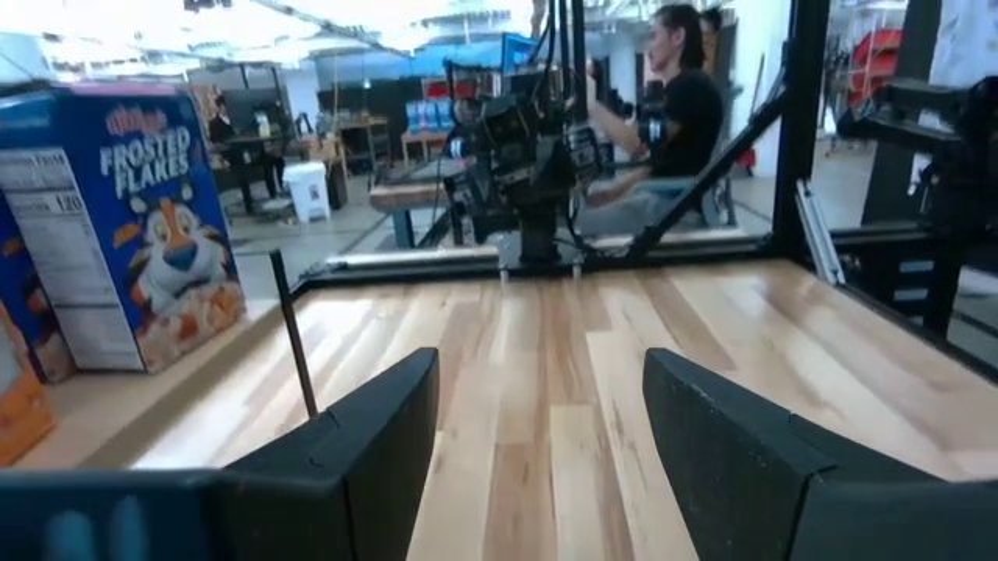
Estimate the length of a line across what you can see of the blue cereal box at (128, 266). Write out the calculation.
Real size: about 12.3 cm
Opposite edges: (80, 84), (156, 370)
Apparent size = sqrt((156 - 80)^2 + (370 - 84)^2) = 296 px
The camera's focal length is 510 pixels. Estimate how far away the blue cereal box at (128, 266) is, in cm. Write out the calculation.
Distance = focal length * real size / apparent size = 510 * 12.3 / 296 = 21.2 cm
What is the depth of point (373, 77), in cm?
497.4
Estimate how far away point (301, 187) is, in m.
5.470
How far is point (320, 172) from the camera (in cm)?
545.5
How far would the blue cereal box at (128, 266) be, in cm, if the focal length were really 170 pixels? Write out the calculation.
Distance = focal length * real size / apparent size = 170 * 12.3 / 296 = 7.1 cm
